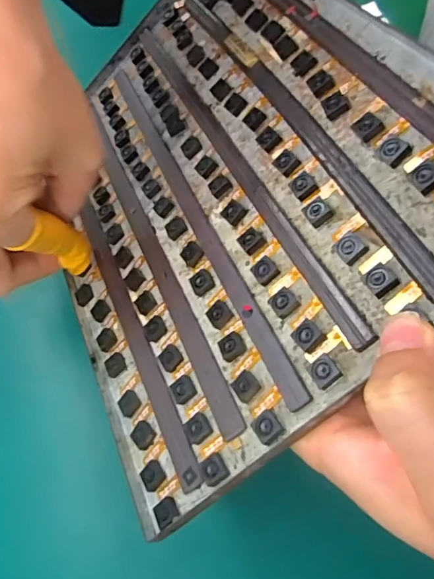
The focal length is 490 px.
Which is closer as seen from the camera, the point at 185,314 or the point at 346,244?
the point at 346,244

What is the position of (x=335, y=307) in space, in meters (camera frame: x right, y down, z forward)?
(0.038, 0.005, 0.161)

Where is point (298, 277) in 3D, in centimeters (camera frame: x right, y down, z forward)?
(2.9, -0.4, 17.6)

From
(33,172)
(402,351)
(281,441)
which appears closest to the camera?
(402,351)

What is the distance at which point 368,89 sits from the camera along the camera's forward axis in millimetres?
182

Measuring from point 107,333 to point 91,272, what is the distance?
0.131 feet

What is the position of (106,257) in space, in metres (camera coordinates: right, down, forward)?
(-0.058, -0.017, 0.250)

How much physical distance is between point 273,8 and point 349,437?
0.192m

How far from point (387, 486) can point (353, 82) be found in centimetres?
14.2

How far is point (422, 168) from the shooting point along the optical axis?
0.156m

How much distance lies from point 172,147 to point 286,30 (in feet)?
0.240

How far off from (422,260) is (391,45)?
0.289ft

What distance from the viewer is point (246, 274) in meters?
0.192

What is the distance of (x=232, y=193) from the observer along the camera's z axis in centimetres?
20.8

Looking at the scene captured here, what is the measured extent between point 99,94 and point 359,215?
195 millimetres

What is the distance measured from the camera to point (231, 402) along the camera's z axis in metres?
0.177

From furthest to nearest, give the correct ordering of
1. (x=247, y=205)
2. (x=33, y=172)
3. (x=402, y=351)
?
(x=247, y=205)
(x=33, y=172)
(x=402, y=351)

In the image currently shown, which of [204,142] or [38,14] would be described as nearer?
[38,14]

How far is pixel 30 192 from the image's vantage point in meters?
0.182

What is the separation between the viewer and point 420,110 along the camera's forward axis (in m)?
0.163

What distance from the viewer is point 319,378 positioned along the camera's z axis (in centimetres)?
15.6

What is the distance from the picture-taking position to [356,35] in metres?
0.194
